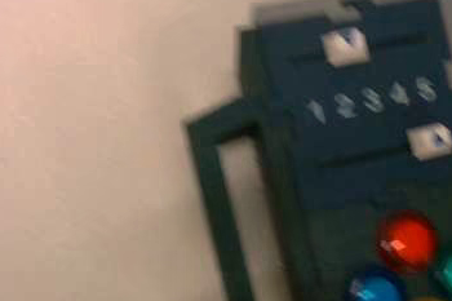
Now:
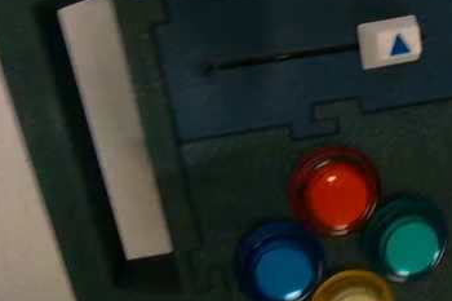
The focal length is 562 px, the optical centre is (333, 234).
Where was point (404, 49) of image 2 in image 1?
[441, 142]
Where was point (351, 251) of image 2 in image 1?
[424, 282]
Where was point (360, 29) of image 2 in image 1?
[409, 131]
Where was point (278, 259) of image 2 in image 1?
[373, 291]
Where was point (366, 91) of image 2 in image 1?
[418, 173]
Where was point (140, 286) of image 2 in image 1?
out of view
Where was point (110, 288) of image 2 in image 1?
out of view
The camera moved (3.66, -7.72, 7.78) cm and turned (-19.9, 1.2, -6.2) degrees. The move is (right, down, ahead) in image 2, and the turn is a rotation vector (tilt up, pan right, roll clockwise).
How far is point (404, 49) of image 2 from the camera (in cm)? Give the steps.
Same point in image 1: (441, 142)
Lens distortion: small
Corrected for the turn = (441, 142) rotated by (19.9, -1.2, 6.2) degrees = (463, -65)
Shift in y = -65 - 49 = -114 px
Pixels from centre = -65 - 234 = -299 px
Depth = (focal length * move down - pixels from centre * move ahead) / shift = (562 * (-7.72) - (-299) * 7.78) / (-114) = (-4338.64 - (-2326.22)) / (-114) = -2012.42 / (-114) = 17.7 cm
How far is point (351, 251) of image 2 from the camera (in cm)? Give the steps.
Same point in image 1: (424, 282)
Lens distortion: small
Corrected for the turn = (424, 282) rotated by (19.9, -1.2, 6.2) degrees = (419, 93)
Shift in y = 93 - 251 = -158 px
Pixels from centre = 93 - 234 = -141 px
Depth = (focal length * move down - pixels from centre * move ahead) / shift = (562 * (-7.72) - (-141) * 7.78) / (-158) = (-4338.64 - (-1096.98)) / (-158) = -3241.66 / (-158) = 20.5 cm
